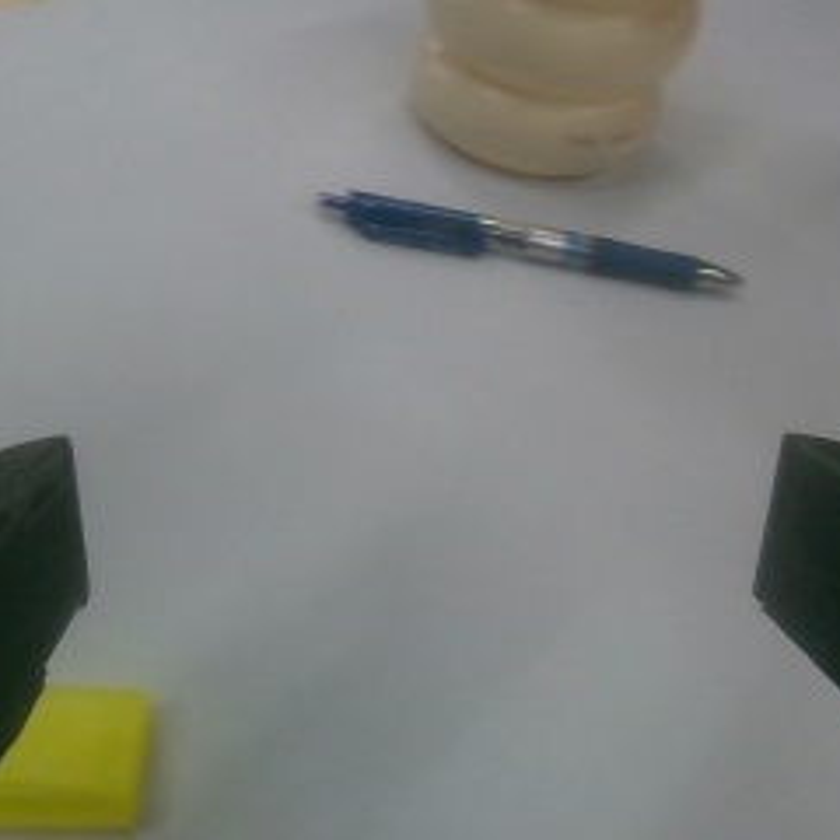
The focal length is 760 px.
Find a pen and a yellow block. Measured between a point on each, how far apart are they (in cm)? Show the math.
Pen: pixel (523, 243), depth ≈ 25.6 cm
Yellow block: pixel (64, 778), depth ≈ 13.2 cm
Offset in the image plane ≈ 16.4 cm
Depth offset = 25.6 - 13.2 = 12.4 cm
Distance = √(offset in the image plane² + depth offset²) = √(16.4² + 12.4²) = 20.6 cm
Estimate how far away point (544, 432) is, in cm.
21.1
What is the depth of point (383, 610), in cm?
17.2
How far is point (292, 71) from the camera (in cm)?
33.1
